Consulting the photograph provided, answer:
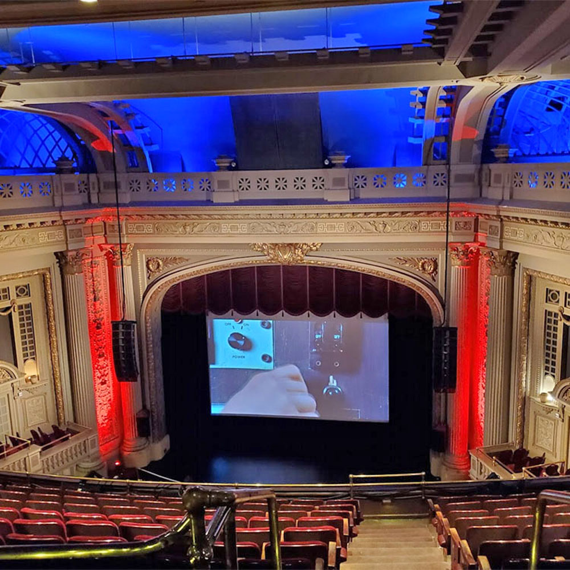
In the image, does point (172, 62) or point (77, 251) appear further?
point (77, 251)

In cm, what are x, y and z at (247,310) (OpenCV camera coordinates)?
(-79, 54, 1230)

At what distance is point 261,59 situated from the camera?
634 cm

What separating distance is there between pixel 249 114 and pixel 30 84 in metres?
4.07

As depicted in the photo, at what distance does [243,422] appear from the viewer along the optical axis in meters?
13.7

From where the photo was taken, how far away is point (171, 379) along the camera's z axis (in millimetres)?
13234

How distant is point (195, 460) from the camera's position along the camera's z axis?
42.2ft

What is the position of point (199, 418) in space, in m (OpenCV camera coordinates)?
(-2.02, 3.15, 13.70)

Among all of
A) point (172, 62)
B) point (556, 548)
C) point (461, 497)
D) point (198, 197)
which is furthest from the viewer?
point (198, 197)

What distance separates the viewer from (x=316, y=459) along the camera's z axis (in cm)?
1259

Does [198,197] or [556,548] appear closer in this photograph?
[556,548]

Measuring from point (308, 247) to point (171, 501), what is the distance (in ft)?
17.8

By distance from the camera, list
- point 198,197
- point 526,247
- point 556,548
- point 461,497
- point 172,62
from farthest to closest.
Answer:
1. point 198,197
2. point 526,247
3. point 461,497
4. point 172,62
5. point 556,548

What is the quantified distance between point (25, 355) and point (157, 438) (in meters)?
3.40

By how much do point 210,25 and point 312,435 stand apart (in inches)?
352

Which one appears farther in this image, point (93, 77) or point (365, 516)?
point (365, 516)

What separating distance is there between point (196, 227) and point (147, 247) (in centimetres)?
133

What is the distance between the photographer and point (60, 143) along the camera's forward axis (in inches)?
466

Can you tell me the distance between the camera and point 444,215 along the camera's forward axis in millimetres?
10508

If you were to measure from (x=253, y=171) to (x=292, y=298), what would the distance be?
9.26 feet

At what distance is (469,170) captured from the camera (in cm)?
1029

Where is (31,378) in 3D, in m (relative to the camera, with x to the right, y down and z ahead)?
(-4.89, 1.81, 11.20)

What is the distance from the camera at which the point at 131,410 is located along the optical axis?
12.3 m
